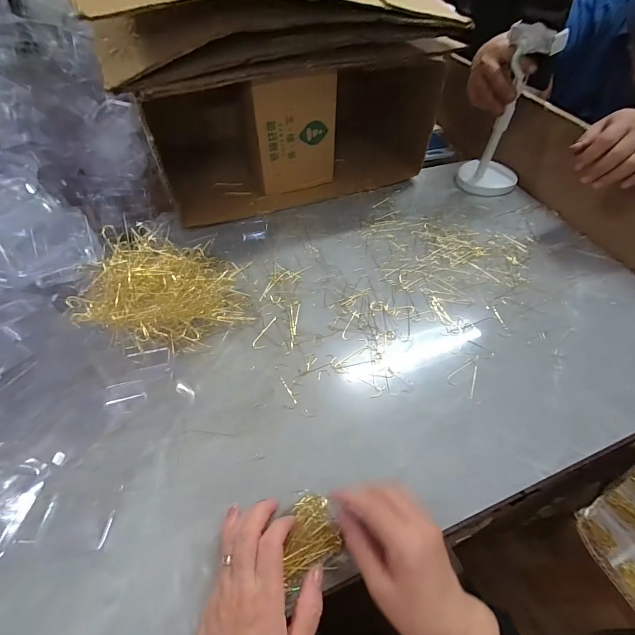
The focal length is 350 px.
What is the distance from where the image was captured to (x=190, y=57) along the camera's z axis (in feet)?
1.402

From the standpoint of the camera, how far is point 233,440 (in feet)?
1.254

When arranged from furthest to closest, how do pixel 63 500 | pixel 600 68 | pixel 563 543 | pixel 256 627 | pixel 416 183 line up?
1. pixel 600 68
2. pixel 416 183
3. pixel 563 543
4. pixel 63 500
5. pixel 256 627

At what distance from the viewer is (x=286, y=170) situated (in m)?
0.655

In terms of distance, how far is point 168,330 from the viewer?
1.377 ft

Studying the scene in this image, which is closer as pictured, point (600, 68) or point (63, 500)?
point (63, 500)

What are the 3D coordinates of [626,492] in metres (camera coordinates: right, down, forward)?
(0.517, 0.292, 0.577)

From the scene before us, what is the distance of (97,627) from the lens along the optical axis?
285 millimetres

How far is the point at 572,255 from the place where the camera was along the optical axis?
609 millimetres

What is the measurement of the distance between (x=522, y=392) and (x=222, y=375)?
1.236ft

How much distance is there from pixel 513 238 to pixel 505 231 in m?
0.025

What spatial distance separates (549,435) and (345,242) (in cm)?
40.4

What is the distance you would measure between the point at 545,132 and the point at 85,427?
90.2 cm

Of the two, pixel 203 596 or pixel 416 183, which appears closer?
pixel 203 596

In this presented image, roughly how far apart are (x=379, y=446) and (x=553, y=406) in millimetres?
230

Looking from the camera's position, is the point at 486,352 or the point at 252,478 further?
the point at 486,352

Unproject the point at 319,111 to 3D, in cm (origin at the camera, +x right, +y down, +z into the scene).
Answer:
(0.4, -35.8, 59.9)

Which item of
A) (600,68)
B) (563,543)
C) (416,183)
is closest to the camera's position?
(563,543)

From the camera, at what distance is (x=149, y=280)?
0.408 m

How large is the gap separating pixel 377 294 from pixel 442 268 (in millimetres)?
136

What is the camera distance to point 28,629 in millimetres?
284

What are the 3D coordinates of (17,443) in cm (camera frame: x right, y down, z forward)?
(-32.0, 13.5, 36.8)

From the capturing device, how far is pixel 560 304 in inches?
21.49
